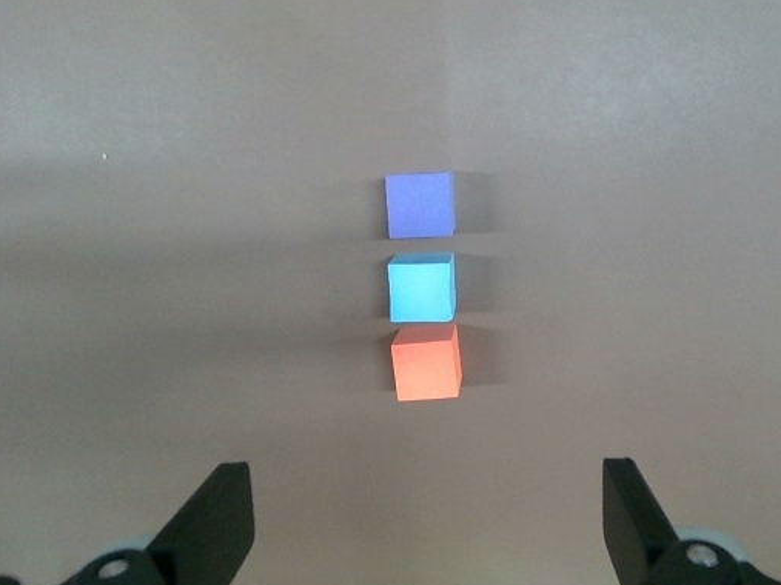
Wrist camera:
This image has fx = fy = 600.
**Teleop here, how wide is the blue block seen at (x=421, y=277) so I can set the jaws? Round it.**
Just about 6 centimeters.

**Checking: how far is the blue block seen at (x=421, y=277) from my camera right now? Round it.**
About 59 centimeters from the camera.

